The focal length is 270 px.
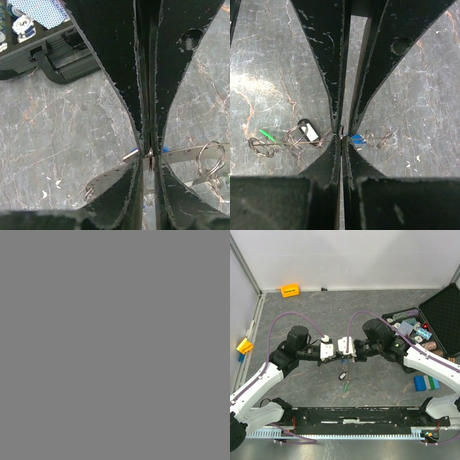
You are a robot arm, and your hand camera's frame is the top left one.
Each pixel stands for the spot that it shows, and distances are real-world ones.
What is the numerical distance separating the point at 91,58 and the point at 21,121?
154 mm

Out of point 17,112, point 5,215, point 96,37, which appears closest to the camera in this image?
point 5,215

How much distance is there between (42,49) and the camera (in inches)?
16.76

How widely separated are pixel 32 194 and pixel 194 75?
28.7cm

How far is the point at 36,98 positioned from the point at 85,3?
41.1cm

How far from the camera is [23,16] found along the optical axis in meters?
0.467

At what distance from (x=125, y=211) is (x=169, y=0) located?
2.35 inches

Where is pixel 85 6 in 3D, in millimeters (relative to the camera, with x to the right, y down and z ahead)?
(-7, -29, 75)

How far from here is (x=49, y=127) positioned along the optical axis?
43.4 centimetres

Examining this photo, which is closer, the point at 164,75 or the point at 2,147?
the point at 164,75

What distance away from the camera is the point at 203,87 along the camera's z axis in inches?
14.41

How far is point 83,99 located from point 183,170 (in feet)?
0.629

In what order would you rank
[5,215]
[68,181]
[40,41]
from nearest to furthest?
1. [5,215]
2. [68,181]
3. [40,41]

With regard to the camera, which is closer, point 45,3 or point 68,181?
point 68,181

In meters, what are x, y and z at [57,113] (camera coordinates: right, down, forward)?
(-0.087, -0.002, 0.439)

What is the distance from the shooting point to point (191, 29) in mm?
85

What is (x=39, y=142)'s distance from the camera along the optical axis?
16.96 inches

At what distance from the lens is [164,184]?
3.92 inches

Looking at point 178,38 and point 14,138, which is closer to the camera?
point 178,38

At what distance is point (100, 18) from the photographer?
79mm

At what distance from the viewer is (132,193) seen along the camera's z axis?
0.309 ft

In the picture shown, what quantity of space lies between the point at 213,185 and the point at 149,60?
25.5 centimetres

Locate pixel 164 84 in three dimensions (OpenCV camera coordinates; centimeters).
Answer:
(2.0, -1.2, 10.6)
